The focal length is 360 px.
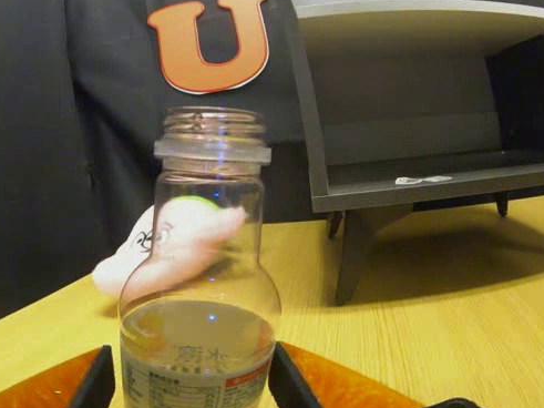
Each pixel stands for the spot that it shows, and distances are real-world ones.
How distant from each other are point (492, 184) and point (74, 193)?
86.0 cm

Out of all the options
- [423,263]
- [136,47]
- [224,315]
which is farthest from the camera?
[136,47]

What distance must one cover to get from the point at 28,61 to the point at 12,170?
0.321 m

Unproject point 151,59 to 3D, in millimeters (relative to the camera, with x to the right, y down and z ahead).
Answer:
(-278, -400, 754)

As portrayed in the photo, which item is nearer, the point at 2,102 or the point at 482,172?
the point at 482,172

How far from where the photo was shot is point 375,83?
0.517 meters

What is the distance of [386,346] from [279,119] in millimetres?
568

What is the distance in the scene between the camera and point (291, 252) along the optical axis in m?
0.570

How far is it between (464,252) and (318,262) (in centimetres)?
22.1

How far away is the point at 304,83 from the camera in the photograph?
302mm

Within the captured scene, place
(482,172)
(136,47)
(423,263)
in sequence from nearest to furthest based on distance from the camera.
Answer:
1. (482,172)
2. (423,263)
3. (136,47)

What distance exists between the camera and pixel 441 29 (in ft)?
1.116

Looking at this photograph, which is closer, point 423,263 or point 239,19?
point 423,263

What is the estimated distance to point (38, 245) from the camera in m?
0.699

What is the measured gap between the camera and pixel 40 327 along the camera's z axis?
345mm

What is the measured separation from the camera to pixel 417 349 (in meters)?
0.270

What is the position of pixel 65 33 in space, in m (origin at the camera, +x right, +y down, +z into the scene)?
(-0.537, -0.537, 0.741)

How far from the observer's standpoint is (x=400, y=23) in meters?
0.321

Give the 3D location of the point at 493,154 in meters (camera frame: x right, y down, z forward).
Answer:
(0.342, -0.079, 0.458)

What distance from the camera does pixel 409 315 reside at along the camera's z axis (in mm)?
330

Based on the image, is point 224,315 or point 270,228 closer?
point 224,315

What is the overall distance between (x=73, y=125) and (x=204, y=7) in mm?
476

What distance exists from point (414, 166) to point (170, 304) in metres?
0.401
